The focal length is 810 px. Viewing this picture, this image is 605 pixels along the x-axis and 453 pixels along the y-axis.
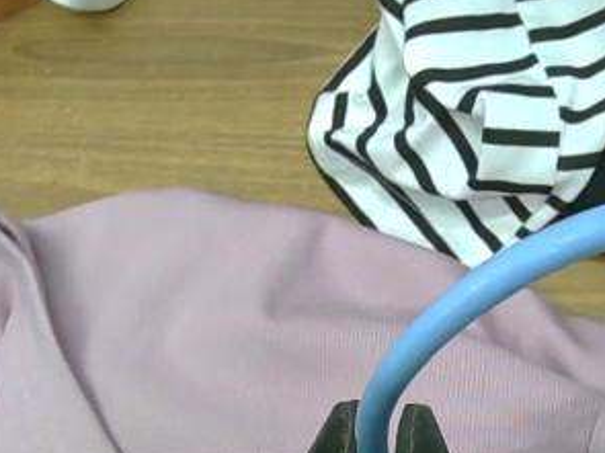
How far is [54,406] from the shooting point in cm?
29.2

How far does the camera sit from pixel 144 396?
0.287 meters

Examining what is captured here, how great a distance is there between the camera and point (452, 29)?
29.1 cm

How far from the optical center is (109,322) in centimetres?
30.4

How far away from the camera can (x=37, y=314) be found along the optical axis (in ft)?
0.987

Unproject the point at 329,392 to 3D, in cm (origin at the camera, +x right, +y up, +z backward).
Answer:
(0.9, -5.5, -26.5)

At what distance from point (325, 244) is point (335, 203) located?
3.7cm

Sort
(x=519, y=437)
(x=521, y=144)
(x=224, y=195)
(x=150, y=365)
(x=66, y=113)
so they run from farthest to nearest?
(x=66, y=113)
(x=224, y=195)
(x=150, y=365)
(x=521, y=144)
(x=519, y=437)

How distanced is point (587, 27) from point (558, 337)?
0.114 meters

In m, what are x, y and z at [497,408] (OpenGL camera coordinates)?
(0.062, -0.058, -0.249)

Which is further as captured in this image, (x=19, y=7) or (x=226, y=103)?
(x=19, y=7)

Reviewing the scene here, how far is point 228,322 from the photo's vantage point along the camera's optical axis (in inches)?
11.21

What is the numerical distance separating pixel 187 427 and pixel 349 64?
0.171 meters

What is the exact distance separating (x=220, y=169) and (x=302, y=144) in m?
0.037

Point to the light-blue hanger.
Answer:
[579, 240]

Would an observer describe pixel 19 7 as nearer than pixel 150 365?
No

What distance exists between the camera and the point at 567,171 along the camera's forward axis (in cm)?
27.1

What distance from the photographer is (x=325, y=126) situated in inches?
13.27
